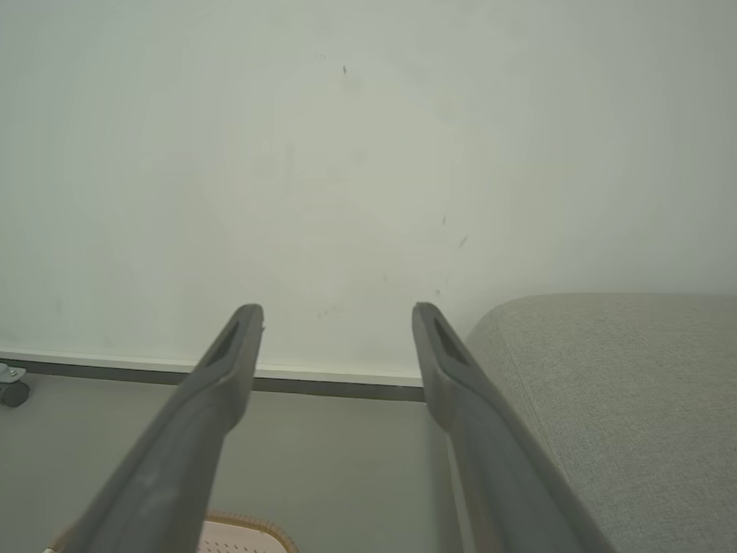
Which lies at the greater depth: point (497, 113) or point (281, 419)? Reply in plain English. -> It's point (281, 419).
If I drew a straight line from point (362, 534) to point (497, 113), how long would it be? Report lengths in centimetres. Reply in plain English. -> roughly 62.5 cm
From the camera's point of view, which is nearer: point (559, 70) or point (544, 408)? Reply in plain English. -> point (544, 408)
